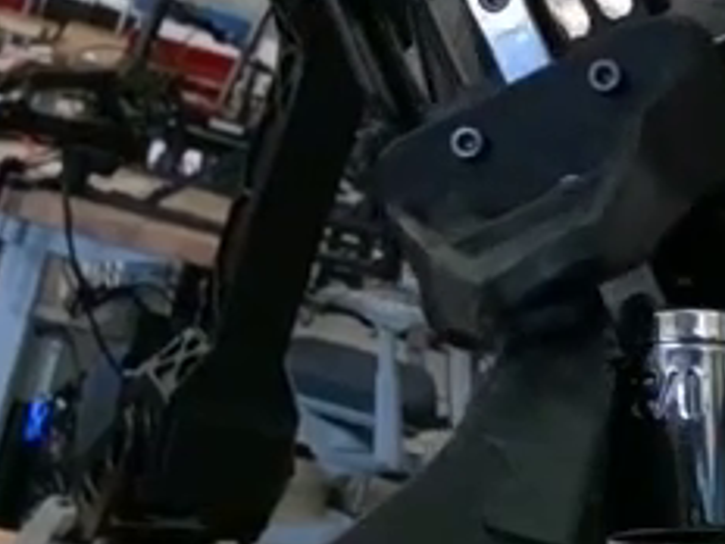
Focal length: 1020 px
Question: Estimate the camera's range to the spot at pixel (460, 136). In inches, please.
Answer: 6.3

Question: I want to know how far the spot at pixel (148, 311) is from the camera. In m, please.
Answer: 2.847

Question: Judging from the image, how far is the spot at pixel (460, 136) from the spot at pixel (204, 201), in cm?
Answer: 207.2

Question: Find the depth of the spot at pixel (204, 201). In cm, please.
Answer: 220.1

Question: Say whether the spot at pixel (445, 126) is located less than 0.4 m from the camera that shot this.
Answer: yes

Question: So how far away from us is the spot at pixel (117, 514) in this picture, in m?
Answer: 0.538

